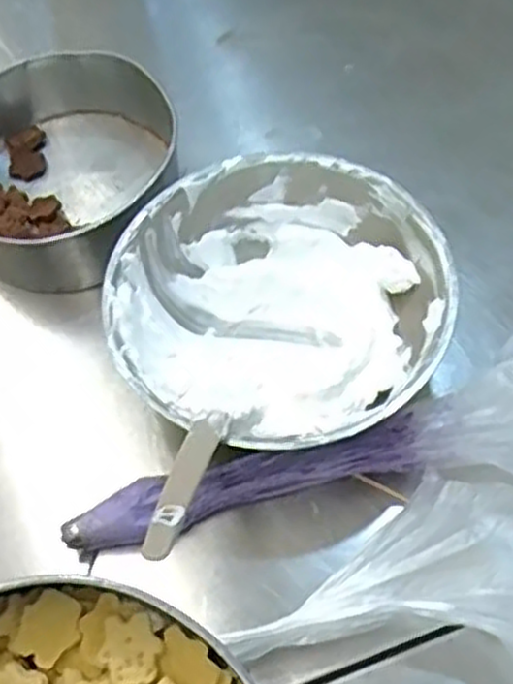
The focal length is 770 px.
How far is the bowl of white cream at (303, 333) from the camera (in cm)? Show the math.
Edges: (101, 302), (458, 302)
True size ≈ 25.5 cm
Apparent size = 458 − 101 = 357 px
Distance = focal length × true size / apparent size = 770 × 25.5 / 357 = 55.0 cm
